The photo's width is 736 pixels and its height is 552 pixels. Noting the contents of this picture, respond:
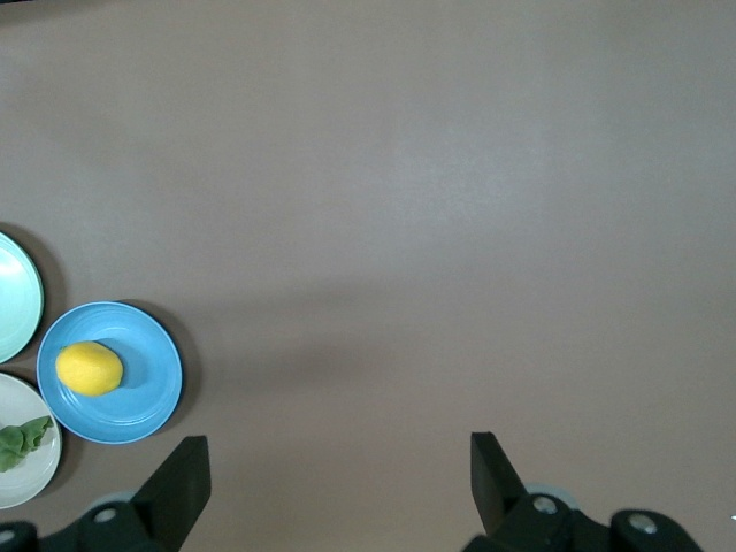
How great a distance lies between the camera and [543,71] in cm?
56.3

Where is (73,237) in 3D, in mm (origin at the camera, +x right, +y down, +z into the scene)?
(-404, -55, 598)

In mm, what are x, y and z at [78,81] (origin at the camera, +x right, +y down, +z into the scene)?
(-383, -258, 578)

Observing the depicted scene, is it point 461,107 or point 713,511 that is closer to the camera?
point 461,107

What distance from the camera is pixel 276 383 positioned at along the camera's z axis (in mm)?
612

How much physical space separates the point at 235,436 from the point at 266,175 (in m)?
0.363

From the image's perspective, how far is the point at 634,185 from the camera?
57.4cm

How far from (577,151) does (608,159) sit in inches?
1.65

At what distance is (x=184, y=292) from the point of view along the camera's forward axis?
60.2cm

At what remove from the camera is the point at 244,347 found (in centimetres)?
60.8

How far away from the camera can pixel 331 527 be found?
63.2 cm

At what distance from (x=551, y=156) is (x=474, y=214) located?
12.3 centimetres

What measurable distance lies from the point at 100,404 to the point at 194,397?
128 mm

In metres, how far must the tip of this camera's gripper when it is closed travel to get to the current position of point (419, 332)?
0.443

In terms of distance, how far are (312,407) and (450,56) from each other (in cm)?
49.8

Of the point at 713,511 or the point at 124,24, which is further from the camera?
the point at 713,511

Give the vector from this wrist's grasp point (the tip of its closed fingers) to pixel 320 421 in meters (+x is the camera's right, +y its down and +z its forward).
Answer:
(-0.059, 0.139, 0.452)

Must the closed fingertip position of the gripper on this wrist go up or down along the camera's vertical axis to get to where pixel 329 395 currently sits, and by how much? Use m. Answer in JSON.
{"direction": "down", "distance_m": 0.101}

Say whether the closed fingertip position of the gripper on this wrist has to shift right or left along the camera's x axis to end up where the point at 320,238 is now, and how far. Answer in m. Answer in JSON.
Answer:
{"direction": "left", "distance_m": 0.056}

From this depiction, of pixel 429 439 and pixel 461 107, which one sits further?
pixel 429 439

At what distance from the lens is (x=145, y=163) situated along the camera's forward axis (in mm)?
586

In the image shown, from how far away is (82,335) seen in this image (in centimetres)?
59.7

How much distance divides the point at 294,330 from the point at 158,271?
0.202 metres

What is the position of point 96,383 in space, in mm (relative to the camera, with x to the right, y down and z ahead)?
(-347, 133, 557)

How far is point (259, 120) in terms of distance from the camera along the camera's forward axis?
0.577 m
